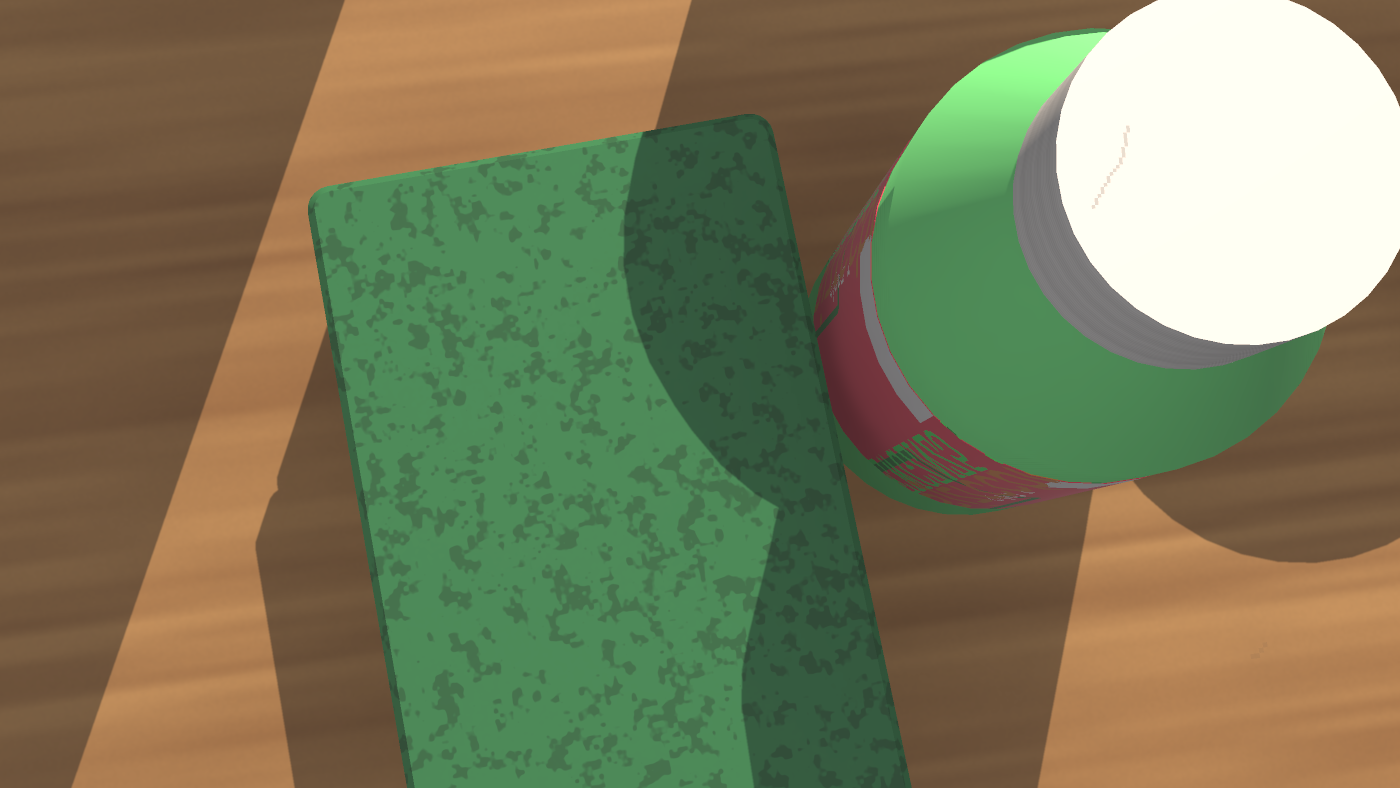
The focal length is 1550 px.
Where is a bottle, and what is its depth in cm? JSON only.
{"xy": [1108, 254], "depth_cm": 12.5}
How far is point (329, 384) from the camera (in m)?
0.22
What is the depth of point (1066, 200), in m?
0.12
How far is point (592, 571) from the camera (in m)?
0.18
